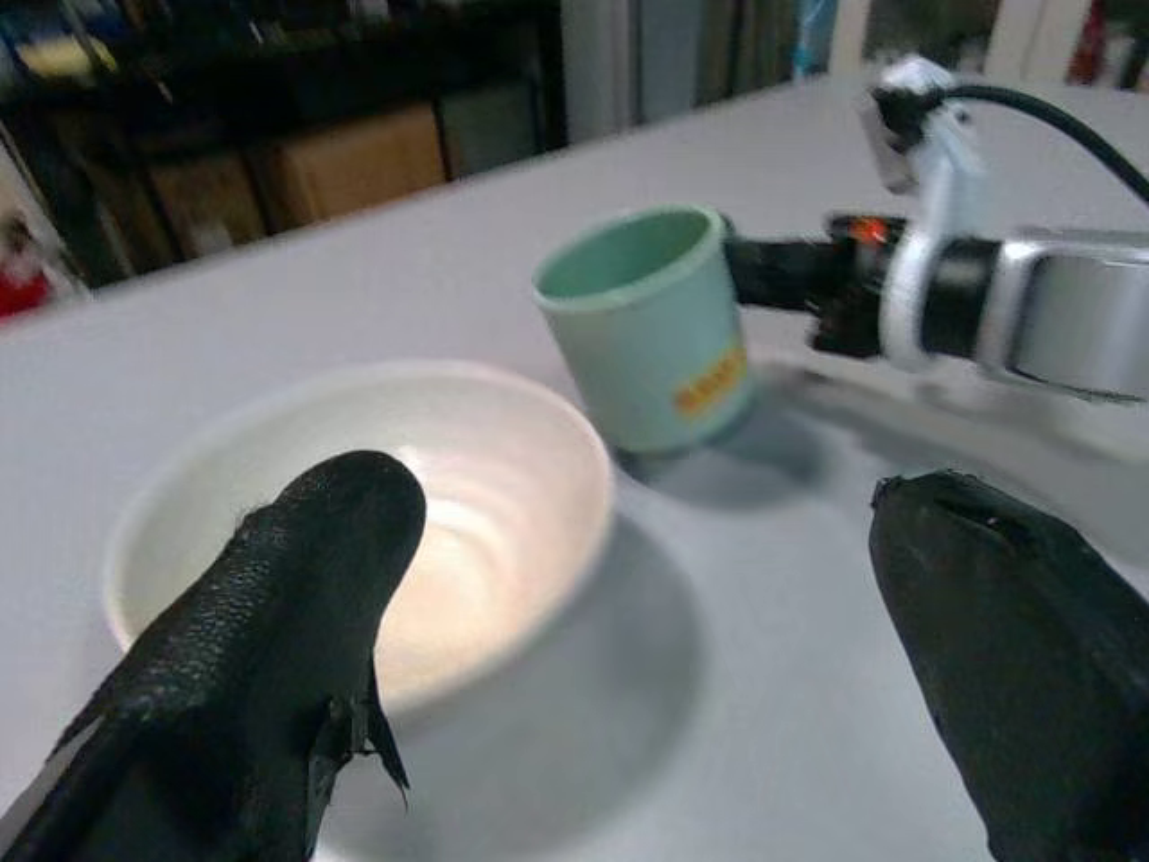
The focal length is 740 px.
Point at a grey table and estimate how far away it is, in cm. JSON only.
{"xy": [754, 721], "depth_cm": 23.4}
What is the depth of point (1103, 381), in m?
0.244
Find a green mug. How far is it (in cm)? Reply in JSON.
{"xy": [649, 324], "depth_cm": 28.2}
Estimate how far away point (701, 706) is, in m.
0.239
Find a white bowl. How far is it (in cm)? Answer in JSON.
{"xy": [478, 485], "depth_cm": 28.8}
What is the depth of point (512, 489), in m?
0.282
